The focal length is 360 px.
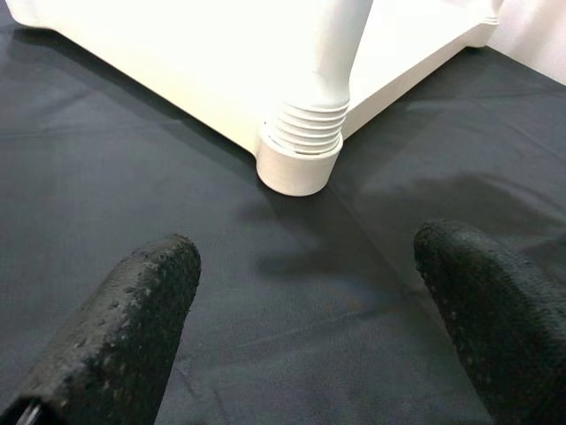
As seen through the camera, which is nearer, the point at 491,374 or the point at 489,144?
the point at 491,374

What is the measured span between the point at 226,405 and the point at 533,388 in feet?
0.466

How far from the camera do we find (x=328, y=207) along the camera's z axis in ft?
0.901

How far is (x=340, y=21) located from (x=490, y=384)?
0.171 m

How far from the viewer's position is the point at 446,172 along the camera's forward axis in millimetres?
326

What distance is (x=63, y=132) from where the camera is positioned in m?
0.267

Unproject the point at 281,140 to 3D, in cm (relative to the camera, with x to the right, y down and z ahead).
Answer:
(-0.3, -4.7, 23.2)

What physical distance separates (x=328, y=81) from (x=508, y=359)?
0.560 ft

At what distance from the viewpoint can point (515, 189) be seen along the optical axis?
32.1cm

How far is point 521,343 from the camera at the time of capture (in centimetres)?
6.5

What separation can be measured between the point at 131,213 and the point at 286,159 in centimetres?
10.6

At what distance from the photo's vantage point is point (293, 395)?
183mm

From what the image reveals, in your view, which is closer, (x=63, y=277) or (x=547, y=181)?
(x=63, y=277)

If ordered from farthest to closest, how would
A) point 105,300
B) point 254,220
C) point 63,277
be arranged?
point 254,220
point 63,277
point 105,300

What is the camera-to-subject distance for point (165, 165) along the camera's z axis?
26.5cm

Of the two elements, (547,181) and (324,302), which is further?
(547,181)

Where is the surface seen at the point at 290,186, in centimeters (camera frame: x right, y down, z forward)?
(0.2, -1.9, 25.8)

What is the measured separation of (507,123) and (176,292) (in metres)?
0.444

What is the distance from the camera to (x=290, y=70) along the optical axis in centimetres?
20.6

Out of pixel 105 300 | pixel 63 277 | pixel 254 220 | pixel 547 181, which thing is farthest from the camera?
pixel 547 181

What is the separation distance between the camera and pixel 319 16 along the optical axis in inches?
7.11

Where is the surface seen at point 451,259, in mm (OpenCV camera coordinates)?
(38, 11, 84)

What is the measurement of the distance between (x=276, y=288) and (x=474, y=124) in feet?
1.015
